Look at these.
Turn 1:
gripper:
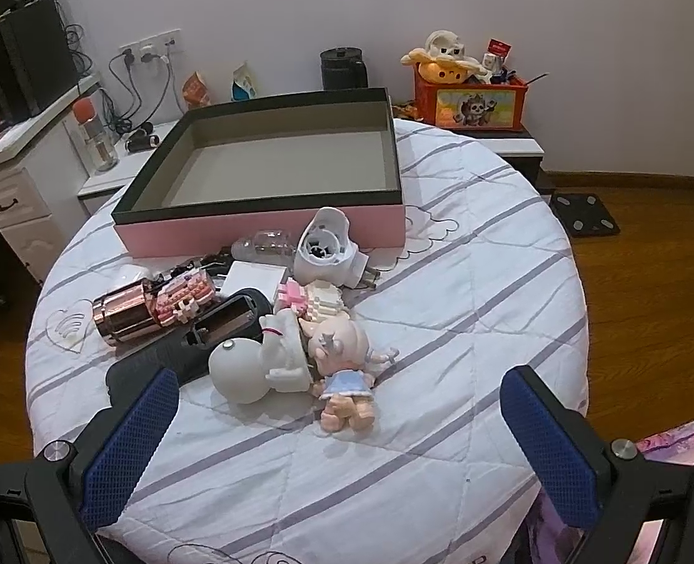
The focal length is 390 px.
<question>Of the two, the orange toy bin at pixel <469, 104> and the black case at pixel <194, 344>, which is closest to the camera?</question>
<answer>the black case</answer>
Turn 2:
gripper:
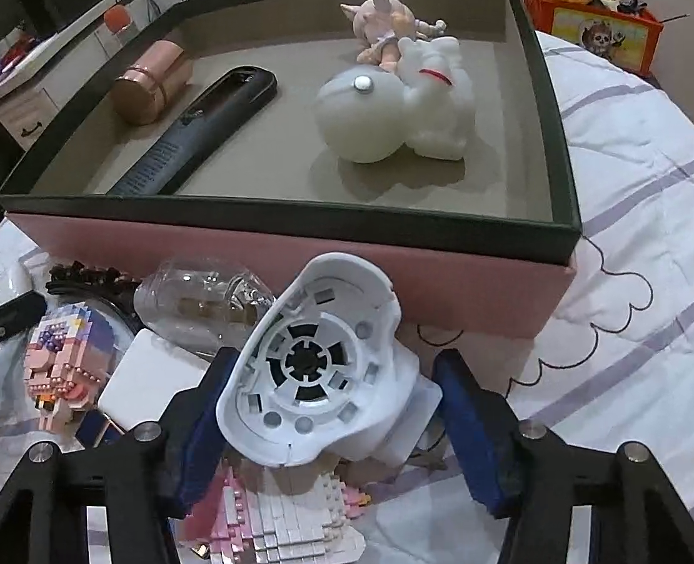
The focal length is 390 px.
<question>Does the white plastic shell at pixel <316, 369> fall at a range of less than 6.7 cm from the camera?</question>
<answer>no</answer>
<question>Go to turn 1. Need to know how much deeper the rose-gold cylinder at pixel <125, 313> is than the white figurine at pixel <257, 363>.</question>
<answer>3.5 cm</answer>
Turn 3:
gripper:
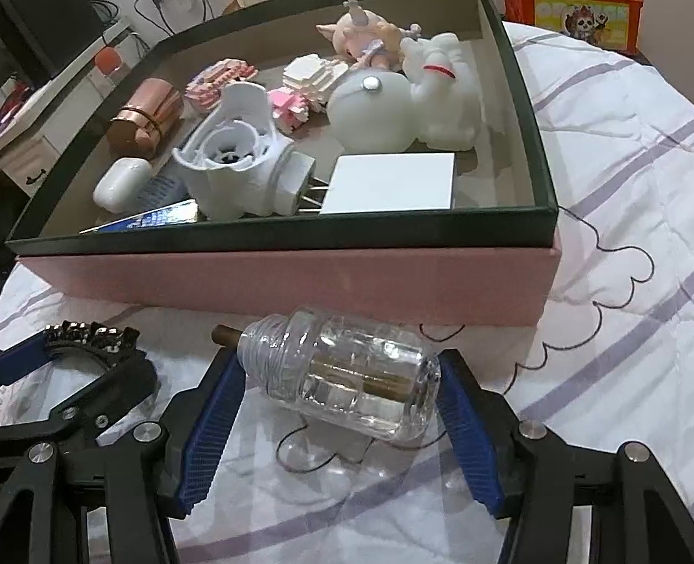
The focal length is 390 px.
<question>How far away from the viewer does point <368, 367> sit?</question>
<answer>10.0 cm</answer>
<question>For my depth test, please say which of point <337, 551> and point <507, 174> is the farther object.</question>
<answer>point <507, 174></answer>
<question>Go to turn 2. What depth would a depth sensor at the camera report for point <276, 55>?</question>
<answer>25.5 cm</answer>
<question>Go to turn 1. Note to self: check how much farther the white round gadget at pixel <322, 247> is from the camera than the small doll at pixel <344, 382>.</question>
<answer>7.9 cm</answer>
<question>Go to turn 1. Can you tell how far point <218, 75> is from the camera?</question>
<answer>113.1 cm</answer>
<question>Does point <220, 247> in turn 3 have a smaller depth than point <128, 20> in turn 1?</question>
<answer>yes</answer>
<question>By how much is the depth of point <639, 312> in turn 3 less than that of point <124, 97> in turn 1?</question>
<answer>102.1 cm</answer>
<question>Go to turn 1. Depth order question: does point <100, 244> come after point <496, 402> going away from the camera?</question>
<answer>yes</answer>
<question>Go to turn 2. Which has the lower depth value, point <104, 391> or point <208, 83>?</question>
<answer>point <104, 391></answer>
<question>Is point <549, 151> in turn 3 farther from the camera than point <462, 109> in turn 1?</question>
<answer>no</answer>
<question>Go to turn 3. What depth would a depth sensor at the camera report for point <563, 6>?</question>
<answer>58.2 cm</answer>
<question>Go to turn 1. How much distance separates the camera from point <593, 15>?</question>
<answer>92.3 cm</answer>
